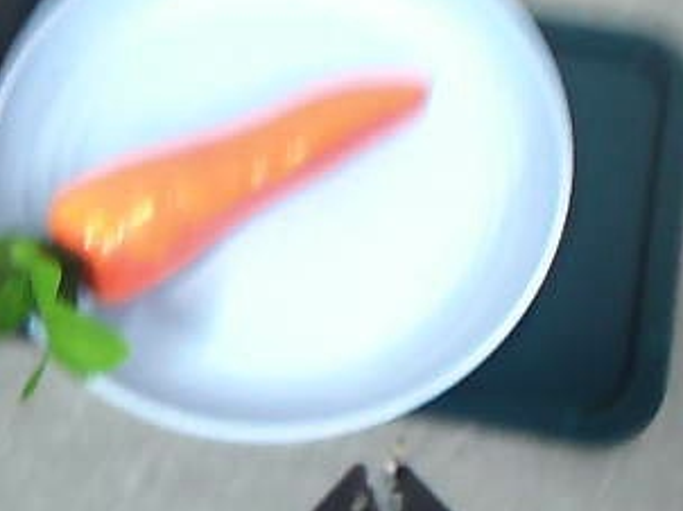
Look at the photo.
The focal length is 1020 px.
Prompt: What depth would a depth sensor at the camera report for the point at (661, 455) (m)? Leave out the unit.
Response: 0.335

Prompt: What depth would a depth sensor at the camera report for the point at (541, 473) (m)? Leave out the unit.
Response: 0.334

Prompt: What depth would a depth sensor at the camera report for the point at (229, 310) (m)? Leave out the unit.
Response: 0.347

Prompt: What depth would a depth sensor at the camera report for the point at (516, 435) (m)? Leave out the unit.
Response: 0.337

